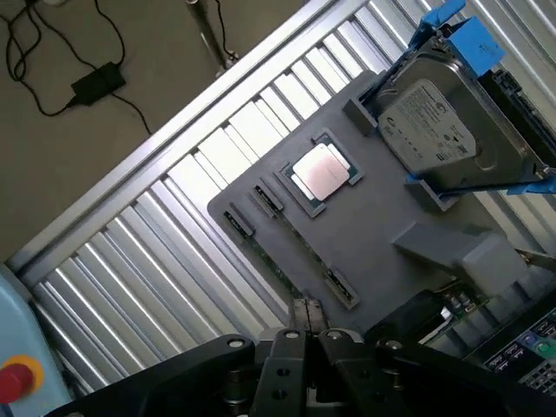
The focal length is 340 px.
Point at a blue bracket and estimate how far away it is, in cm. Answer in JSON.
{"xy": [473, 40], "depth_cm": 17.0}
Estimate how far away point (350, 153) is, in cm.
32.5
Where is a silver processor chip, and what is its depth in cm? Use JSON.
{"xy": [321, 171], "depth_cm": 31.2}
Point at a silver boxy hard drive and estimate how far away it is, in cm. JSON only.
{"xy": [433, 130], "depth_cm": 23.6}
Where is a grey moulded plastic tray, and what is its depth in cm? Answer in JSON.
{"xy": [373, 218], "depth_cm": 32.7}
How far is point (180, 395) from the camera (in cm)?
8.7
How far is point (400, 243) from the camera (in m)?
0.310
